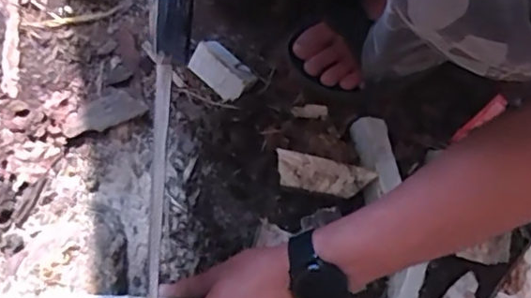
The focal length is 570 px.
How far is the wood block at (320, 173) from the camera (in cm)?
56.1
